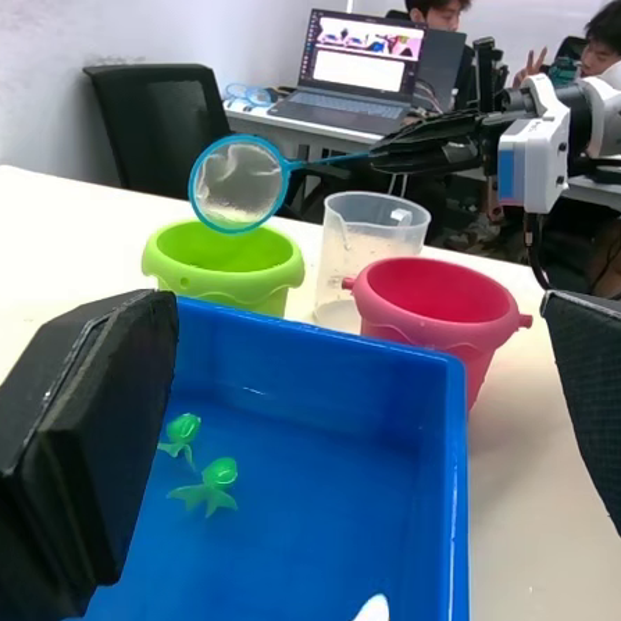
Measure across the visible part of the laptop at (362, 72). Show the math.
True size ≈ 31.0 cm
Edges: (300, 61), (414, 82)
Size in pixels = √((414 - 300)² + (82 - 61)²) = 116 px
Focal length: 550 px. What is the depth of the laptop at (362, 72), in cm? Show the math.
Depth = focal length × true size / size in pixels = 550 × 31.0 / 116 = 147.0 cm
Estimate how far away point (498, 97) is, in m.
0.375
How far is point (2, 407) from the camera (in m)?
0.060
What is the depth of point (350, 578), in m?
0.253
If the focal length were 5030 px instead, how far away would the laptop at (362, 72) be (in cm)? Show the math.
Depth = focal length × true size / size in pixels = 5030 × 31.0 / 116 = 1344.2 cm
